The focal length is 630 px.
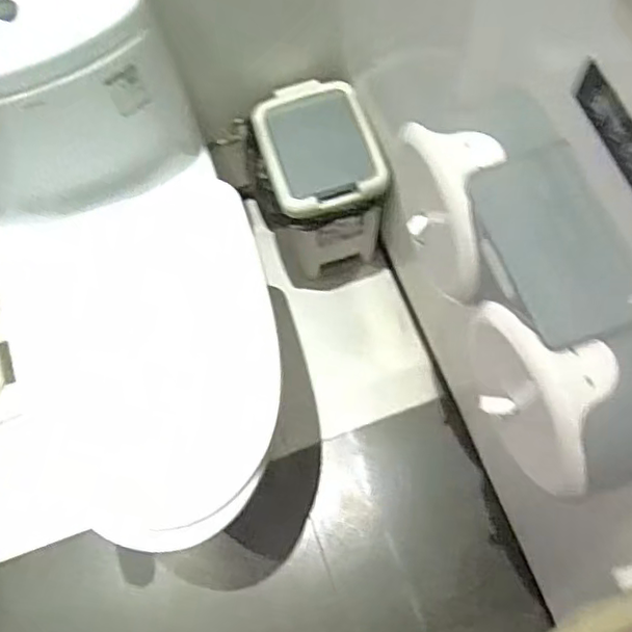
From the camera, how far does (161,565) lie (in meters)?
1.251

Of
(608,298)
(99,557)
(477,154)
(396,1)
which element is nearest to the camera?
(608,298)

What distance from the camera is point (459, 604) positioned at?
1.150 meters

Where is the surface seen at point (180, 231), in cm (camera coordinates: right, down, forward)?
(-21.8, -13.6, 101.1)

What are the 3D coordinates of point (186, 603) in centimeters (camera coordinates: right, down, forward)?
(-25.7, 57.0, 125.2)

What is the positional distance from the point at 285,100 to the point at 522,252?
769mm

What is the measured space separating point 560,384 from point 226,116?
943 mm

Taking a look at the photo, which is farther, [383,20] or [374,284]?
[374,284]

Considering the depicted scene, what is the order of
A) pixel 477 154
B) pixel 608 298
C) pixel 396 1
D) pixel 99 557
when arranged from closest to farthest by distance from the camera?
pixel 608 298 < pixel 477 154 < pixel 396 1 < pixel 99 557

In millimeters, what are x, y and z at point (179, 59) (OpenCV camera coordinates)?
(-250, -468, 1153)

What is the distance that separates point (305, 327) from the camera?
1344 millimetres

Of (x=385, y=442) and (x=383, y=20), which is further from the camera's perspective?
(x=385, y=442)

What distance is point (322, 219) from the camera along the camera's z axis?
1119mm

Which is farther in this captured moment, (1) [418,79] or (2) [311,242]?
(2) [311,242]

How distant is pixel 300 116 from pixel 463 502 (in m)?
0.777

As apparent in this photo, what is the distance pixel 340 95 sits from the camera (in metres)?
1.124

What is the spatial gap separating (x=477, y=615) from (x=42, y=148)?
105.9cm

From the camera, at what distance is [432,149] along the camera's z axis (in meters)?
0.551

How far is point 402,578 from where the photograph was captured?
3.915 feet

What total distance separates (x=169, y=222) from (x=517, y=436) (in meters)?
0.665

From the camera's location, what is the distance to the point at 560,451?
489 millimetres

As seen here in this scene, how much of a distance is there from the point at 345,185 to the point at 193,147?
260 mm

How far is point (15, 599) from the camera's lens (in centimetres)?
124.2
